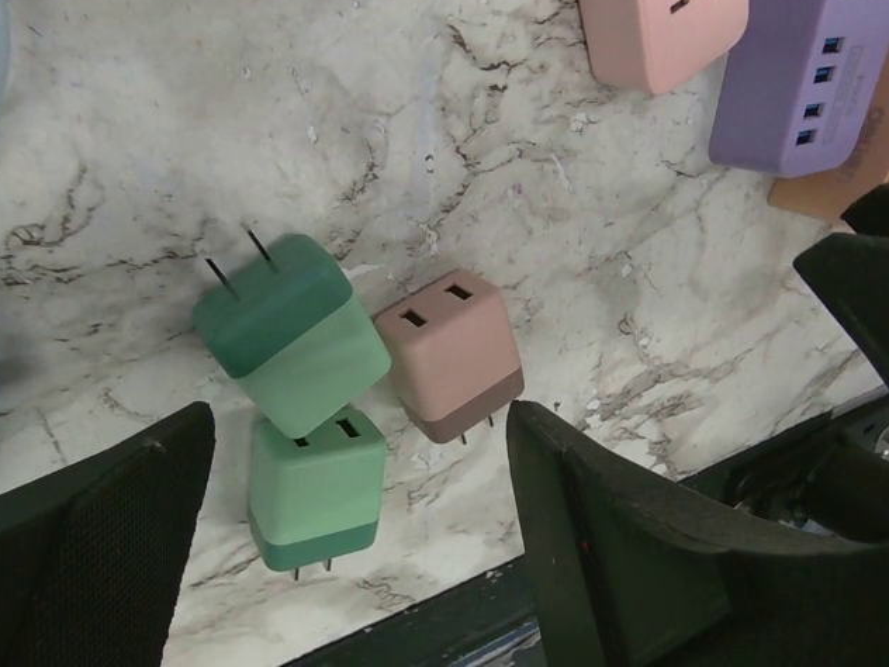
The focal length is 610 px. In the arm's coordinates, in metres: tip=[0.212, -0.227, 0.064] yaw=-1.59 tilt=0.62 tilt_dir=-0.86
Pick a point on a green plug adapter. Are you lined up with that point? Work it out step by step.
Green plug adapter: at (286, 329)
Going straight down, the gripper lands at: (315, 363)
Offset right in the picture ≈ -0.008 m
Offset up in the picture ≈ 0.013 m
Picture right, in the arm's axes = (cos(yaw), sin(yaw)) = (cos(-1.59), sin(-1.59)) = (-0.019, -1.000)
Picture up, in the arm's axes = (-sin(yaw), cos(yaw)) = (1.000, -0.019)
Move = offset right * picture right + offset up * picture up = -0.008 * (-0.019, -1.000) + 0.013 * (1.000, -0.019) = (0.013, 0.008) m
New position = tip + move = (0.212, -0.227) + (0.013, 0.008) = (0.225, -0.219) m
Distance to move = sqrt(0.013^2 + 0.008^2) = 0.015 m
Lined up (within 0.02 m)? 0.015 < 0.02, so yes
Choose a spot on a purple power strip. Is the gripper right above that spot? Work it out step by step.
Purple power strip: at (808, 54)
Going straight down, the gripper lands at: (315, 363)
Offset right in the picture ≈ 0.185 m
Offset up in the picture ≈ 0.078 m
Picture right, in the arm's axes = (cos(yaw), sin(yaw)) = (cos(-1.59), sin(-1.59)) = (-0.019, -1.000)
Picture up, in the arm's axes = (-sin(yaw), cos(yaw)) = (1.000, -0.019)
Move = offset right * picture right + offset up * picture up = 0.185 * (-0.019, -1.000) + 0.078 * (1.000, -0.019) = (0.074, -0.186) m
New position = tip + move = (0.212, -0.227) + (0.074, -0.186) = (0.286, -0.413) m
Distance to move = sqrt(0.074^2 + (-0.186)^2) = 0.200 m
Lined up (within 0.02 m)? 0.200 >= 0.02, so no
